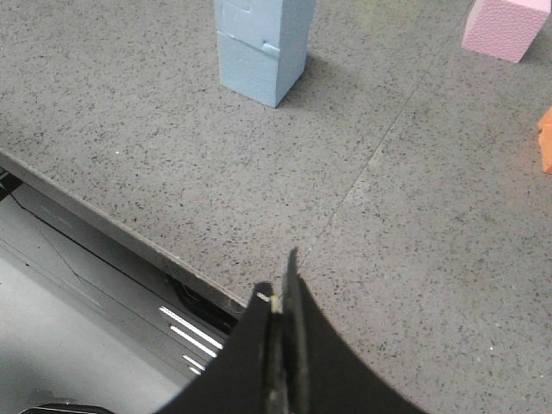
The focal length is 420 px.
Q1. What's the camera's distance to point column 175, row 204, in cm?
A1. 32.7 cm

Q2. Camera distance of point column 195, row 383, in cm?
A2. 7.0 cm

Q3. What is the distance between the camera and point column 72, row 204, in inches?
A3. 13.2 in

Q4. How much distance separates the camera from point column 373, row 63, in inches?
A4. 17.1 in

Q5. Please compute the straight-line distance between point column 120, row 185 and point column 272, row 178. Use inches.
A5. 4.7 in

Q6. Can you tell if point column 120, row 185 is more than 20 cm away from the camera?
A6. yes

